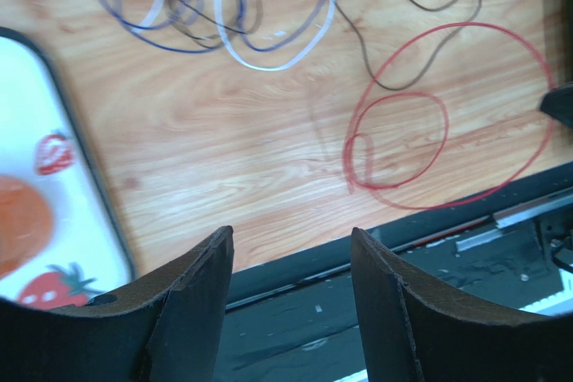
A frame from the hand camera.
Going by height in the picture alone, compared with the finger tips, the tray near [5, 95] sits higher.
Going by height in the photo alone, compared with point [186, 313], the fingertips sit higher.
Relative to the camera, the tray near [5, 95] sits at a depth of 11.3 inches.
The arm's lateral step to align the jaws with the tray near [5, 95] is 9.6 inches to the left.
